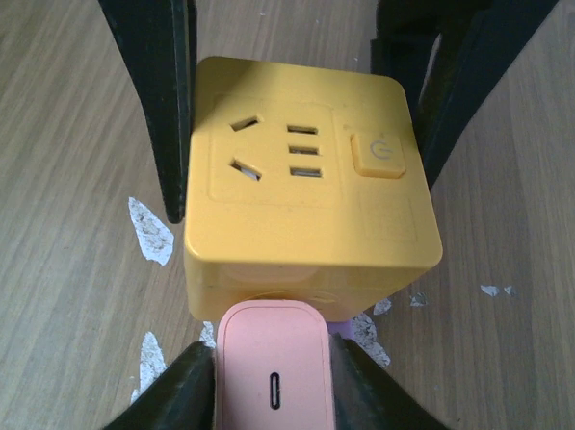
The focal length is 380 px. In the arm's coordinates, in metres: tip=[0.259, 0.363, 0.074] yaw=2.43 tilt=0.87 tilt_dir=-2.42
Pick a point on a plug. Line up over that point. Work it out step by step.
Plug: pixel (272, 390)
Where the gripper would land: (273, 361)
Offset right in the image ≈ -0.002 m
Offset up in the image ≈ -0.007 m
Image right, in the arm's axes = (cos(yaw), sin(yaw)) = (cos(2.43), sin(2.43)) = (-0.757, 0.653)
Image up, in the arm's axes = (-sin(yaw), cos(yaw)) = (-0.653, -0.757)
Move = offset right × image right + offset up × image up = -0.002 × (-0.757, 0.653) + (-0.007) × (-0.653, -0.757) = (0.006, 0.004) m
New position = tip + move = (0.259, 0.363) + (0.006, 0.004) = (0.265, 0.367) m
Length of the move = √(0.006² + 0.004²) = 0.007 m
Already lined up (within 0.02 m)? 0.007 < 0.02, so yes
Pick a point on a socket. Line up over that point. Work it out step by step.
Socket: pixel (308, 183)
Where the gripper would land: (273, 361)
Offset right in the image ≈ 0.005 m
Offset up in the image ≈ 0.037 m
Image right, in the arm's axes = (cos(yaw), sin(yaw)) = (cos(2.43), sin(2.43)) = (-0.757, 0.653)
Image up, in the arm's axes = (-sin(yaw), cos(yaw)) = (-0.653, -0.757)
Move = offset right × image right + offset up × image up = 0.005 × (-0.757, 0.653) + 0.037 × (-0.653, -0.757) = (-0.028, -0.025) m
New position = tip + move = (0.259, 0.363) + (-0.028, -0.025) = (0.231, 0.338) m
Length of the move = √((-0.028)² + (-0.025)²) = 0.038 m
Already lined up (within 0.02 m)? 0.038 ≥ 0.02, so no
